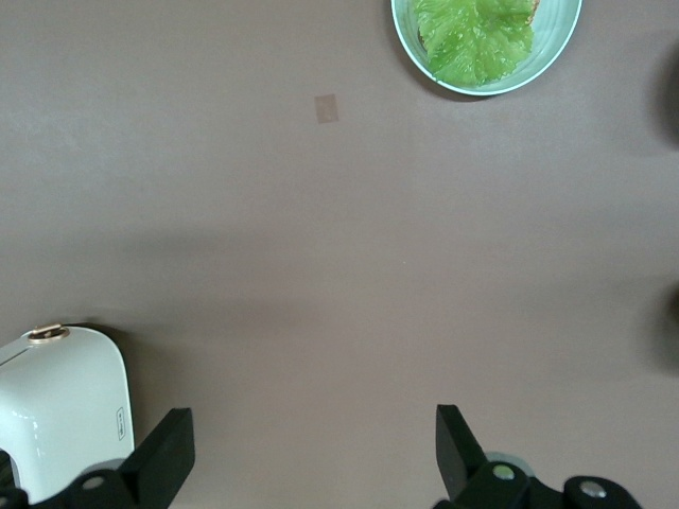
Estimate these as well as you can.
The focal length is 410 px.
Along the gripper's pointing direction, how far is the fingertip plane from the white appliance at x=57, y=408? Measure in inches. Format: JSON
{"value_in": 9.1}
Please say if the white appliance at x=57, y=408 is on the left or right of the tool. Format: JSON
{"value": "left"}
